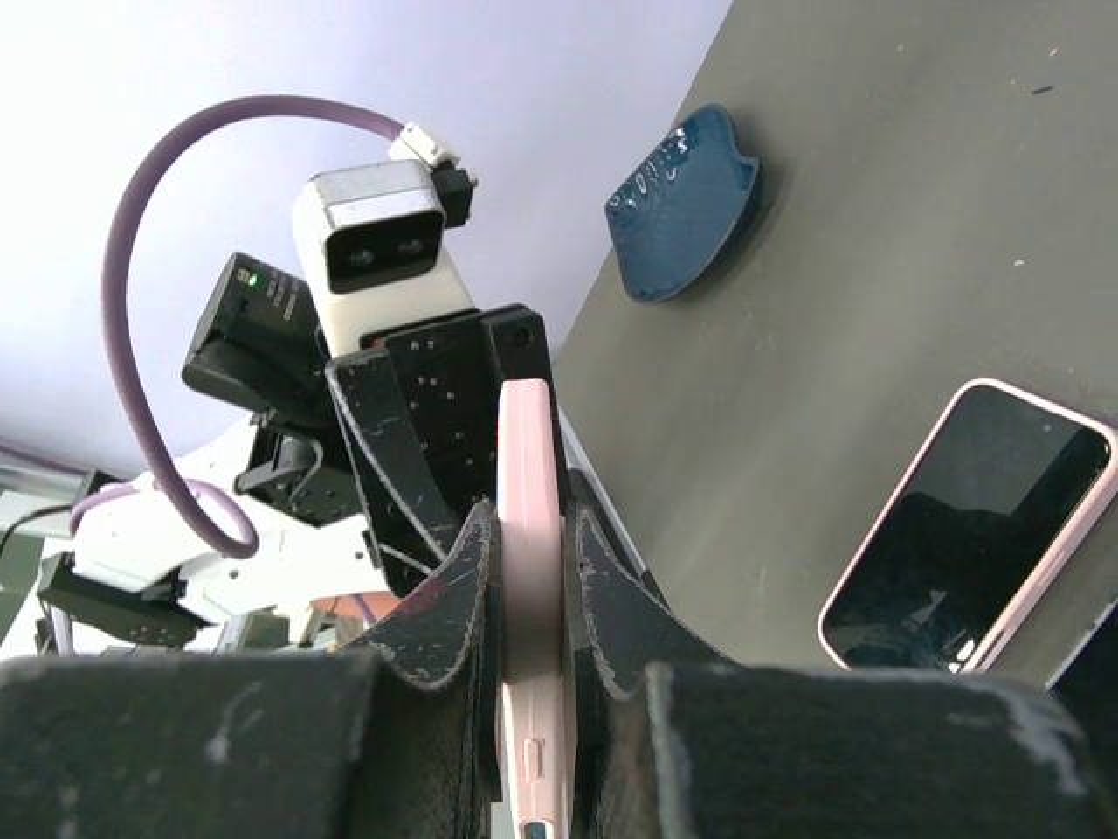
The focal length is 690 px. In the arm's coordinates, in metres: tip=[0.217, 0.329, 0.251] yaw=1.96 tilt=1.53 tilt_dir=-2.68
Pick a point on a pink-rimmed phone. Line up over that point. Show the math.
Pink-rimmed phone: pixel (517, 429)
Going straight down, the gripper lands at: (1087, 666)
Gap right in the image ≈ 0.008 m (measured in the arm's xy plane; from this camera angle, the point appears left of the landing spot)
Gap up in the image ≈ 0.015 m
Image right, in the arm's axes = (cos(yaw), sin(yaw)) = (cos(1.96), sin(1.96)) = (-0.379, 0.925)
Image up, in the arm's axes = (-sin(yaw), cos(yaw)) = (-0.925, -0.379)
Move = gap right × image right + gap up × image up = 0.008 × (-0.379, 0.925) + 0.015 × (-0.925, -0.379) = (-0.017, 0.002) m
Target = tip + move = (0.217, 0.329) + (-0.017, 0.002) = (0.200, 0.331) m
Length of the move = √((-0.017)² + 0.002²) = 0.017 m
Lined up before moving (within 0.02 m)? 0.017 < 0.02, so yes
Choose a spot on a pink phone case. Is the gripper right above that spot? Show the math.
Pink phone case: pixel (1101, 497)
Going straight down, the gripper lands at: (1087, 666)
Gap right in the image ≈ 0.030 m
Gap up in the image ≈ 0.055 m
Image right, in the arm's axes = (cos(yaw), sin(yaw)) = (cos(1.96), sin(1.96)) = (-0.379, 0.925)
Image up, in the arm's axes = (-sin(yaw), cos(yaw)) = (-0.925, -0.379)
Move = gap right × image right + gap up × image up = 0.030 × (-0.379, 0.925) + 0.055 × (-0.925, -0.379) = (-0.062, 0.007) m
Target = tip + move = (0.217, 0.329) + (-0.062, 0.007) = (0.155, 0.336) m
Length of the move = √((-0.062)² + 0.007²) = 0.062 m
Lined up (within 0.02 m)? 0.062 ≥ 0.02, so no
